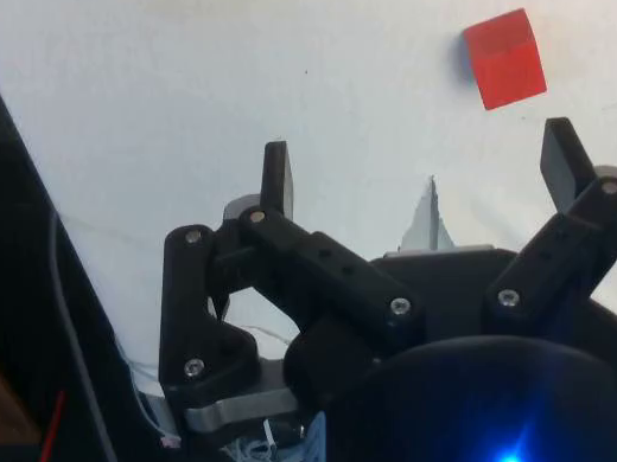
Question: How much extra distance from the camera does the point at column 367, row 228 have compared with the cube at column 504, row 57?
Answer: 20.9 centimeters, approximately.

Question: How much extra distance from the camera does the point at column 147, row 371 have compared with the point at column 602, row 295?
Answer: 12.4 centimeters, approximately.

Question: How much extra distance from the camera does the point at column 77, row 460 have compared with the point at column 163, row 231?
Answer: 39.6 centimeters, approximately.

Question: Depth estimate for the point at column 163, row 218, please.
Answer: The point at column 163, row 218 sits about 74.9 centimeters away.

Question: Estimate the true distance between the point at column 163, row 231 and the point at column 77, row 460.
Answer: My estimate is 57.8 centimeters.

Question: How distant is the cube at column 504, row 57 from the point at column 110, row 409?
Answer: About 89.5 centimeters.

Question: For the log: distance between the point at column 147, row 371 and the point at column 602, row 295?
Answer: That's roughly 56.8 centimeters.

